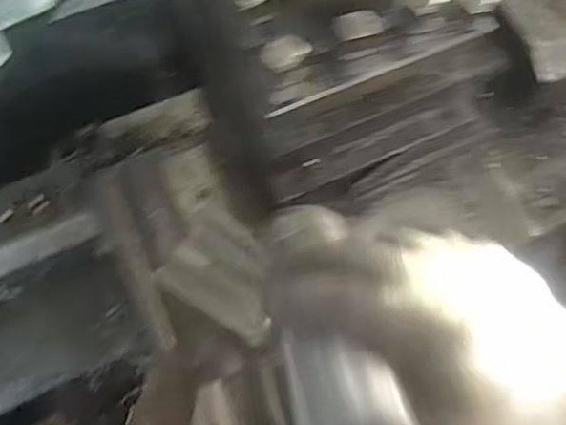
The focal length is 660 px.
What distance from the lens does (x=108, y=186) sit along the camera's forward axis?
0.55m

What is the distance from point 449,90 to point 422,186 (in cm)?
8.5

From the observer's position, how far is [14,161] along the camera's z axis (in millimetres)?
696

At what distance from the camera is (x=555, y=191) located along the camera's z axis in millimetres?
539

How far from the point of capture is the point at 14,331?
61.3cm

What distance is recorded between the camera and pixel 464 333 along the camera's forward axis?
282mm

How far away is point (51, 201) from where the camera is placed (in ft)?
1.83

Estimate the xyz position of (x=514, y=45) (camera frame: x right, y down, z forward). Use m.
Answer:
(0.180, -0.130, 0.486)

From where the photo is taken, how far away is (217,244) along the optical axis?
0.50 meters

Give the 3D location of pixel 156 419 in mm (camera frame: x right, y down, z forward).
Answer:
(-57, 92, 329)

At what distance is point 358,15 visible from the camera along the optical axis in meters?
0.34

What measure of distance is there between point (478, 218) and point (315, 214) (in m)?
0.16

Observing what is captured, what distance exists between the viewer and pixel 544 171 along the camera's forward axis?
1.782 ft

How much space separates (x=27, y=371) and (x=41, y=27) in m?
0.32

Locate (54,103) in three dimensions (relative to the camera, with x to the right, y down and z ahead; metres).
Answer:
(-0.239, -0.119, 0.699)
